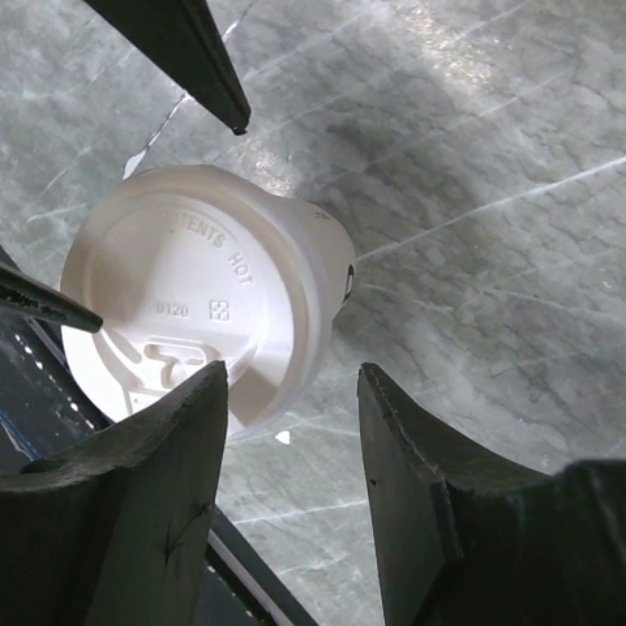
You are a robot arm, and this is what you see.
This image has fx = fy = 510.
Operator: How far is the white sip lid at (202, 268) displaced sideways from the gripper fingers?
Robot: left: 1.0 inches
Operator: How far ahead of your fingertips is the white sip lid at (202, 268), counting only the way the gripper faces?
Robot: 0.9 inches
